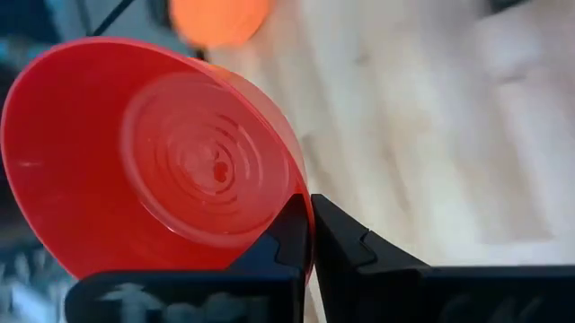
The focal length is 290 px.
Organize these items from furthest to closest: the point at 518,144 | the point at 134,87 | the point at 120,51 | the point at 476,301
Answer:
1. the point at 518,144
2. the point at 134,87
3. the point at 120,51
4. the point at 476,301

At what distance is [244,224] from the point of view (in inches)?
5.59

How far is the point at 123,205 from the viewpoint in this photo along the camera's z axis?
5.60 inches

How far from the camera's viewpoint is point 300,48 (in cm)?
30.6

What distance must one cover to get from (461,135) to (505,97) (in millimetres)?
40

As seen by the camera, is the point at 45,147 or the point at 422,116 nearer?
the point at 45,147

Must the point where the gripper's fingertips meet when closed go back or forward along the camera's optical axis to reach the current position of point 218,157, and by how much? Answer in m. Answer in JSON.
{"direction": "forward", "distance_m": 0.026}

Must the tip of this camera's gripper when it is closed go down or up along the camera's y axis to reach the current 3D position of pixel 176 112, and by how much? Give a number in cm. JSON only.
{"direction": "up", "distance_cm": 4.0}

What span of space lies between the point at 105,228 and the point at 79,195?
19 mm

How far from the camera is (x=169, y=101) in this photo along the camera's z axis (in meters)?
0.13

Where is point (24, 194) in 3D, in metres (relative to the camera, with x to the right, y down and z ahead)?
(-0.102, 0.013, 0.114)

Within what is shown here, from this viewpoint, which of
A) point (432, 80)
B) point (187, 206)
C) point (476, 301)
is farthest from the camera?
point (432, 80)

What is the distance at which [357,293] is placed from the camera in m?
0.06

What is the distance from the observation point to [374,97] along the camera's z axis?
27.1 centimetres

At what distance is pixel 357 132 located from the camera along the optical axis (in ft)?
0.93

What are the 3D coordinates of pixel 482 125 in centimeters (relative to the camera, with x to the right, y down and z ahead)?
(15.5, -2.8, 23.0)

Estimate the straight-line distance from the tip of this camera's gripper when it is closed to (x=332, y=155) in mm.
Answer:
194

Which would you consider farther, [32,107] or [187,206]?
[187,206]

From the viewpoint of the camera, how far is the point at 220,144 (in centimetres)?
13.3

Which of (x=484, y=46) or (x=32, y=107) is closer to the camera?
(x=32, y=107)

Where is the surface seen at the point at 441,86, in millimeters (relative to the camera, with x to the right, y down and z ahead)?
(129, -62, 243)

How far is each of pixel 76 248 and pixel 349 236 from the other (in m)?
0.12

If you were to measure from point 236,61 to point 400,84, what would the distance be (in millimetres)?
191

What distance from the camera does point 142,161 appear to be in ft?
0.46

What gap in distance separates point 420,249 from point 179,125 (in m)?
0.23

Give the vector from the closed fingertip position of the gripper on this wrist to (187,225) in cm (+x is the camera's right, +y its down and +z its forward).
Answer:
(-6.1, 1.4, 3.9)
